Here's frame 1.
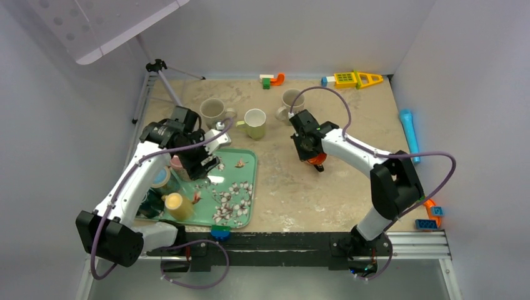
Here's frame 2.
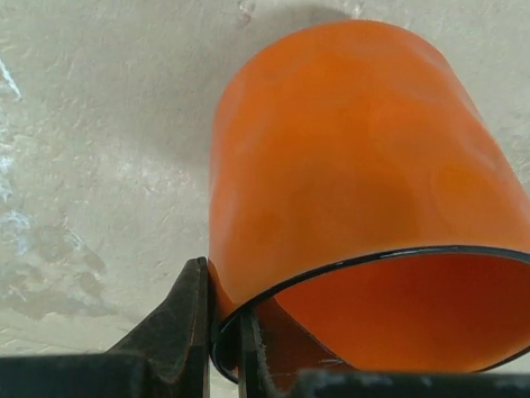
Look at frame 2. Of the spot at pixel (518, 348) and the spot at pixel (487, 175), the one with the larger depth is the spot at pixel (518, 348).
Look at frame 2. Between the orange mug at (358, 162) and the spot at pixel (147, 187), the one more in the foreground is the orange mug at (358, 162).
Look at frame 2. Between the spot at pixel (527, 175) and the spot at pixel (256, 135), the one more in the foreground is the spot at pixel (256, 135).
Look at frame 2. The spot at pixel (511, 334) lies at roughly 141 millimetres from the camera.
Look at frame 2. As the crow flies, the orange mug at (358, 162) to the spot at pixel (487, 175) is 30 millimetres.
